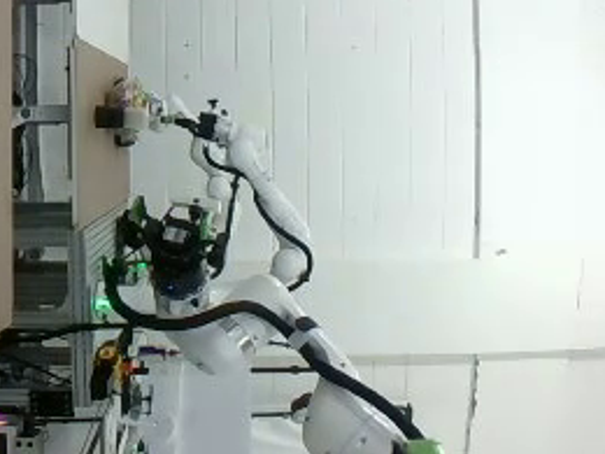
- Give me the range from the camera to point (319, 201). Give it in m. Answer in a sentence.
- Its depth is about 4.32 metres.
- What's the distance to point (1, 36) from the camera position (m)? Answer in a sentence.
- The camera is 1.09 metres from point (1, 36).
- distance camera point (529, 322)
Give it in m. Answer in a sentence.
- It's roughly 4.38 metres from the lens.
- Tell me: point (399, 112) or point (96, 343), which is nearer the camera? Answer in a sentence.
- That's point (96, 343).
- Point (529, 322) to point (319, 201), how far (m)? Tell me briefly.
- Close to 1.29 metres.
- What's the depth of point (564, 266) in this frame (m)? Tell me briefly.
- About 4.39 metres from the camera.
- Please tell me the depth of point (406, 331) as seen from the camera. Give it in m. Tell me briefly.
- Around 4.34 metres.
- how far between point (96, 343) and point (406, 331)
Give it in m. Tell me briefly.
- Roughly 1.88 metres.
